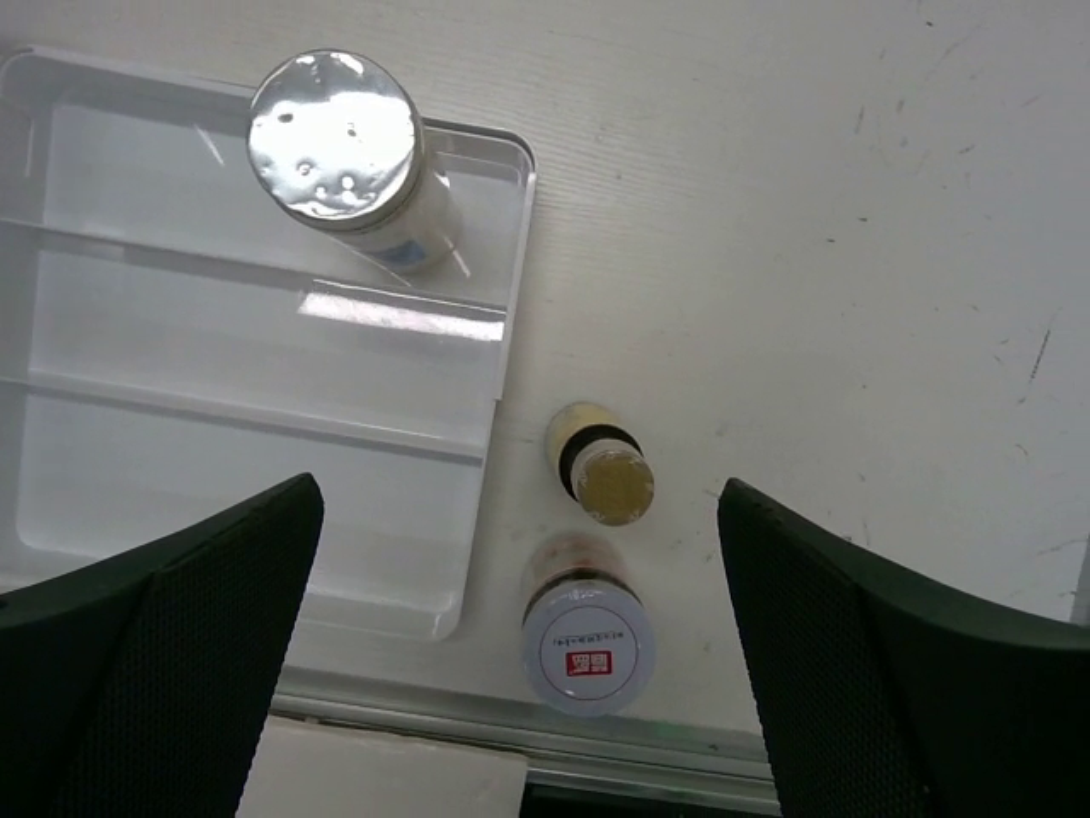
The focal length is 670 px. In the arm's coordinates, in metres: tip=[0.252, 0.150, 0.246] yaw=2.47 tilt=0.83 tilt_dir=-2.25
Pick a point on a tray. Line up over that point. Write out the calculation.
Tray: at (201, 350)
Going straight down, the gripper lands at: (532, 423)
Error right in the picture ≈ -0.185 m
Error up in the picture ≈ 0.040 m
Picture right, in the arm's axes = (cos(yaw), sin(yaw)) = (cos(2.47), sin(2.47)) = (-0.783, 0.622)
Picture up, in the arm's axes = (-sin(yaw), cos(yaw)) = (-0.622, -0.783)
Move = error right · picture right + error up · picture up = -0.185 · (-0.783, 0.622) + 0.040 · (-0.622, -0.783) = (0.120, -0.146) m
Goal = tip + move = (0.252, 0.150) + (0.120, -0.146) = (0.372, 0.004) m
Length of the move = √(0.120² + (-0.146)²) = 0.189 m
Lined up before moving (within 0.02 m)? 0.189 ≥ 0.02, so no
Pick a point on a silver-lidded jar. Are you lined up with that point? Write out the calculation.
Silver-lidded jar: at (343, 154)
Going straight down, the gripper lands at: (532, 423)
Error right in the picture ≈ -0.061 m
Error up in the picture ≈ 0.099 m
Picture right, in the arm's axes = (cos(yaw), sin(yaw)) = (cos(2.47), sin(2.47)) = (-0.783, 0.622)
Picture up, in the arm's axes = (-sin(yaw), cos(yaw)) = (-0.622, -0.783)
Move = error right · picture right + error up · picture up = -0.061 · (-0.783, 0.622) + 0.099 · (-0.622, -0.783) = (-0.014, -0.115) m
Goal = tip + move = (0.252, 0.150) + (-0.014, -0.115) = (0.238, 0.035) m
Length of the move = √((-0.014)² + (-0.115)²) = 0.116 m
Lined up (within 0.02 m)? 0.116 ≥ 0.02, so no
